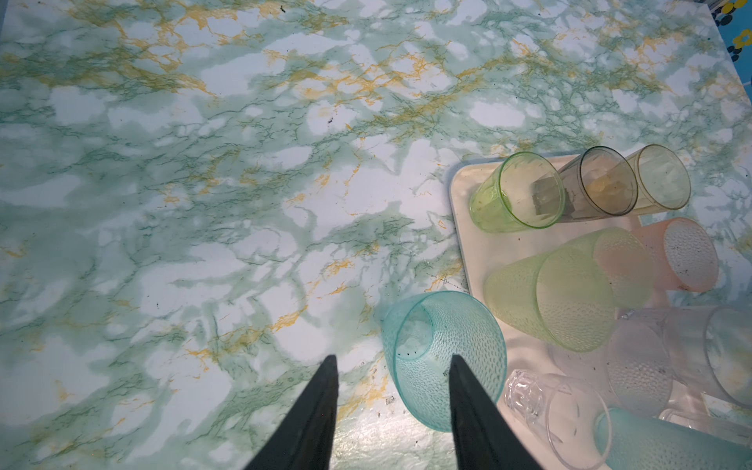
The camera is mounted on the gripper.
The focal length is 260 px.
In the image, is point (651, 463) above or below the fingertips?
Below
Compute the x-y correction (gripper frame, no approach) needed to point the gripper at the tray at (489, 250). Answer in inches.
4.7 inches to the right / 3.4 inches down
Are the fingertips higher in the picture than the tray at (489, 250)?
No
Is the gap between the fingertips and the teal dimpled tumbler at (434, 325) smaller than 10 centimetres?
No
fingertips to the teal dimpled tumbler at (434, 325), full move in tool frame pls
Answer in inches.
1.9 inches to the right / 5.3 inches down / 5.6 inches forward
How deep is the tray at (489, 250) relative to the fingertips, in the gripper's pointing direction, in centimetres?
20.4 centimetres
